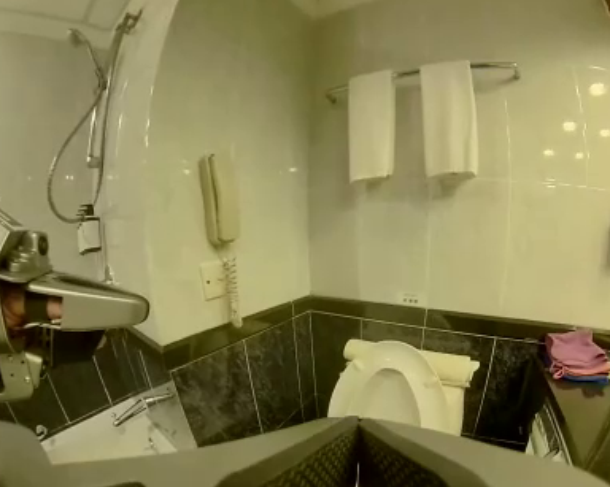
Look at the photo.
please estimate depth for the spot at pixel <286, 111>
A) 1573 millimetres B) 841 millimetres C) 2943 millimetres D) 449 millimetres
B)
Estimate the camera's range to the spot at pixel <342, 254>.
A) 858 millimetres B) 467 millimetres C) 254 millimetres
A)
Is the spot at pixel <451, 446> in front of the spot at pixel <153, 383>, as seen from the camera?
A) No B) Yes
B)
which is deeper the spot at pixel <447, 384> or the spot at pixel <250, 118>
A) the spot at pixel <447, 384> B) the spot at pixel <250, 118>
B)
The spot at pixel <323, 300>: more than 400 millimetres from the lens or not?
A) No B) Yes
B)
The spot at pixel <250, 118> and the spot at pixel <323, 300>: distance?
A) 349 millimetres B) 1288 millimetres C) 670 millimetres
C)
